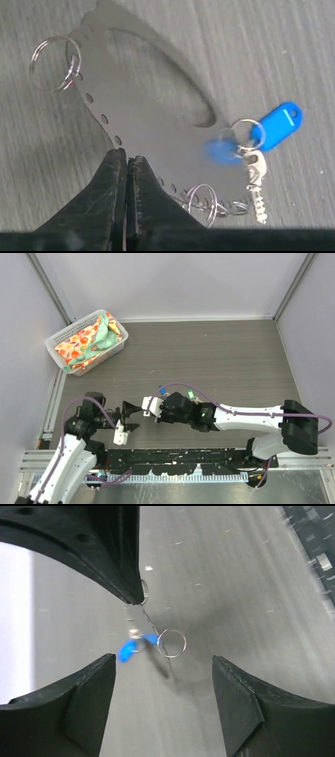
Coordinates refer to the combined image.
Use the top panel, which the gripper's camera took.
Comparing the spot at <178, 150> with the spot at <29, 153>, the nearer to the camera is the spot at <29, 153>.
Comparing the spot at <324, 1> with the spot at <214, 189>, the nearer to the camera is the spot at <214, 189>.
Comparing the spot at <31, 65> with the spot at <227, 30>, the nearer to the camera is the spot at <31, 65>.
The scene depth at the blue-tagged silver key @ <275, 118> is 0.31m.
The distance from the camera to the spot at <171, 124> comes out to 0.28m.
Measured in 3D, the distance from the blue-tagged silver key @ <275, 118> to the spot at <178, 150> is 0.08m.
